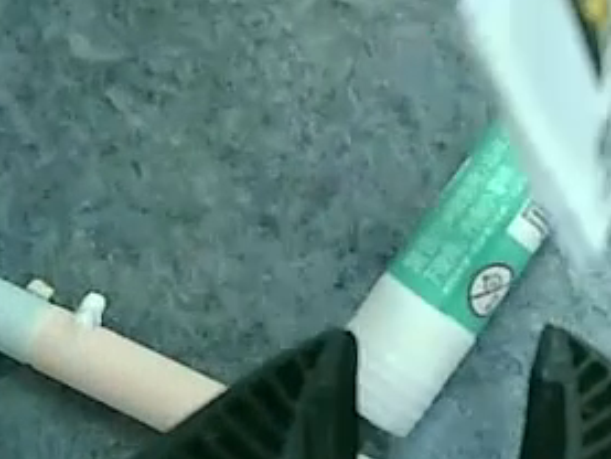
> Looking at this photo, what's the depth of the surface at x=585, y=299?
178 millimetres.
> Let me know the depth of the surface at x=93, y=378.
The depth is 193 millimetres.
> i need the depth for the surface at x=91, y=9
I'd say 214 millimetres.
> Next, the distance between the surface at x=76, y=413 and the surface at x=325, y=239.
They're about 58 millimetres apart.
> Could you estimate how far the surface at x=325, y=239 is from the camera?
About 193 millimetres.
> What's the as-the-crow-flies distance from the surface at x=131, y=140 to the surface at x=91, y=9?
Estimated: 30 millimetres.
